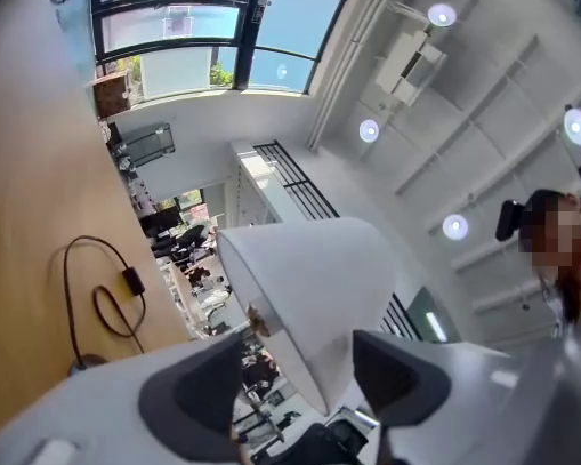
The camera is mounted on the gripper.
Camera-to-surface at (x=297, y=121) range?
A: 9.7 ft
B: 13.8 ft
B: 13.8 ft
Which is the more distant of the surface at (x=290, y=330) and the surface at (x=432, y=119)?
A: the surface at (x=290, y=330)
B: the surface at (x=432, y=119)
B: the surface at (x=432, y=119)
Which is closer to where the photo was taken from, the shade @ (x=309, y=293) or the surface at (x=314, y=112)?
A: the shade @ (x=309, y=293)
B: the surface at (x=314, y=112)
A: the shade @ (x=309, y=293)
Find the depth of the surface at (x=144, y=170).
A: 19.0 ft
B: 9.2 ft
B: 9.2 ft
I'd like the distance from the camera to the surface at (x=329, y=241).
A: 0.3 ft
B: 0.6 ft
C: 0.4 ft
C: 0.4 ft
Work out how far the surface at (x=235, y=173) is from the camera's viewpoint.
A: 14.2 ft
B: 3.4 ft
C: 6.9 ft
A: 14.2 ft
